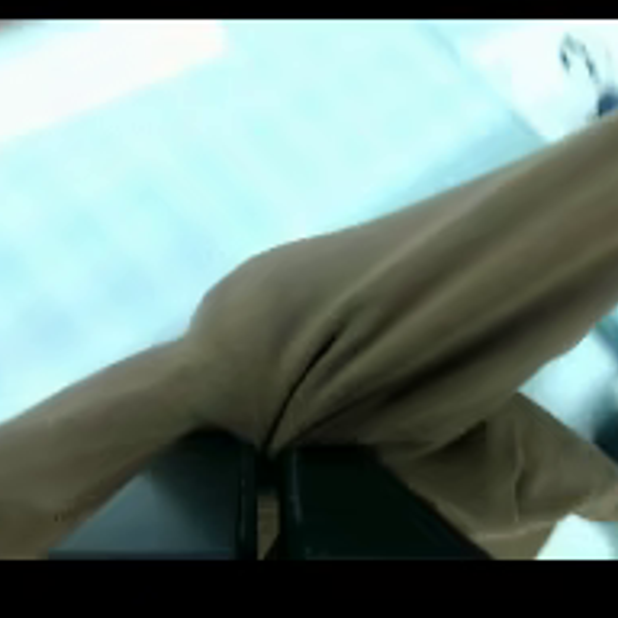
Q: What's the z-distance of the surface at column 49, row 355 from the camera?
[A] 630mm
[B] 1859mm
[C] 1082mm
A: A
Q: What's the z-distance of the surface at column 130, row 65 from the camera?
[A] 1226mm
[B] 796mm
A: B
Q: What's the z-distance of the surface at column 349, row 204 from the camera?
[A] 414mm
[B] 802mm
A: B
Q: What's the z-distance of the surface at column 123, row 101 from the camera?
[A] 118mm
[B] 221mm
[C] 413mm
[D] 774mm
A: D
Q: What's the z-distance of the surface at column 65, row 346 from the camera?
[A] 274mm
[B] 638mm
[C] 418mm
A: B
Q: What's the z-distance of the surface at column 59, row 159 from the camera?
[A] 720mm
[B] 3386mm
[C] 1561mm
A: A
